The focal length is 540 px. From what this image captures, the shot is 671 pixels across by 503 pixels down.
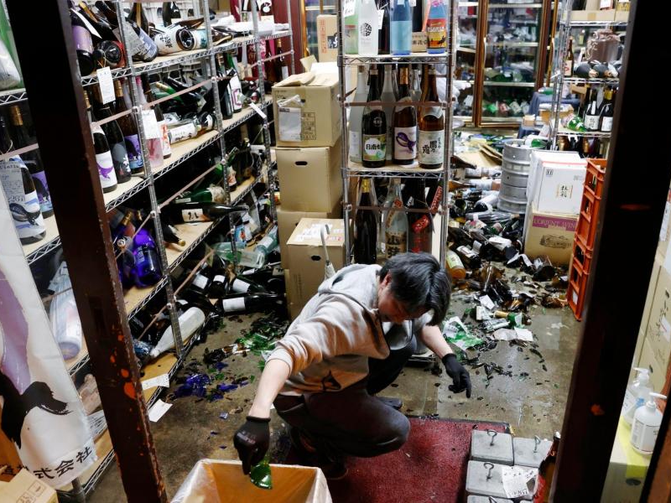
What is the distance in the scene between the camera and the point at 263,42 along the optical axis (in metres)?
4.50

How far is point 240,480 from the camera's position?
1702mm

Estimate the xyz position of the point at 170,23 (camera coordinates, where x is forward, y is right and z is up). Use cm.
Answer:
(355, -107, 148)

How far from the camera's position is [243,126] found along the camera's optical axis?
414cm

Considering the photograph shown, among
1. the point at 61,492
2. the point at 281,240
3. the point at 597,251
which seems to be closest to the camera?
the point at 597,251

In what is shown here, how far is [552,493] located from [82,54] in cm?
219

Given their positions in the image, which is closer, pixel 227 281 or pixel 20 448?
pixel 20 448

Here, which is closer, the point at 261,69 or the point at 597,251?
the point at 597,251

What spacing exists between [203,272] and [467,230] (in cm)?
212

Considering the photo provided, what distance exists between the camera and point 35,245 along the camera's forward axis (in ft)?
6.15

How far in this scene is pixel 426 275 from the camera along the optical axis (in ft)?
5.90

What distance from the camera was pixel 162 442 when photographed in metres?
2.49

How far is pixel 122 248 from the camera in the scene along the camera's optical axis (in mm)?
2558

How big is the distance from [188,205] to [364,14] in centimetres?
160

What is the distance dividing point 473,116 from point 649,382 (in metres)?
6.30

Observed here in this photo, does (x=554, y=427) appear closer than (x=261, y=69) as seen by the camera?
Yes

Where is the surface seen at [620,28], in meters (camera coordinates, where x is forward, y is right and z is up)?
(4.79, 2.53, 1.98)

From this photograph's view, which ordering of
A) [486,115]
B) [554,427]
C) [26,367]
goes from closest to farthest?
[26,367] < [554,427] < [486,115]

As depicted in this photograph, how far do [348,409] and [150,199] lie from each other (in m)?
1.42

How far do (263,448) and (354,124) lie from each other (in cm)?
187

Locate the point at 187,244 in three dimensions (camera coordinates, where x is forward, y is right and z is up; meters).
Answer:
(3.09, -0.84, 0.04)

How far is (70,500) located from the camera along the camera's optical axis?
202 centimetres

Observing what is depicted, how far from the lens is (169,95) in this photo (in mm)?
2849
